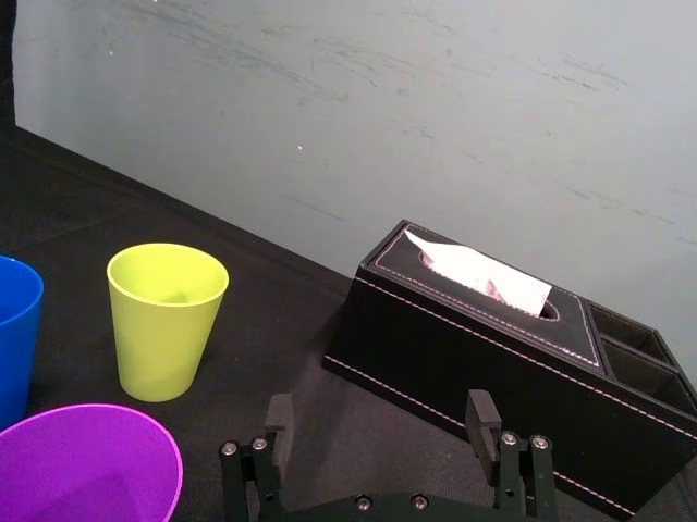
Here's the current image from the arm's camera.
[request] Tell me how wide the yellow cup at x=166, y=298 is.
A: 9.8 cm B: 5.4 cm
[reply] B: 5.4 cm
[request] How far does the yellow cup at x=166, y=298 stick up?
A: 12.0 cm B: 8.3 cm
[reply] B: 8.3 cm
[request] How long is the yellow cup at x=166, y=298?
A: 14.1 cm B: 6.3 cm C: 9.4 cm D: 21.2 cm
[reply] C: 9.4 cm
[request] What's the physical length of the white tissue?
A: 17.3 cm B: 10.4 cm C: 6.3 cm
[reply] B: 10.4 cm
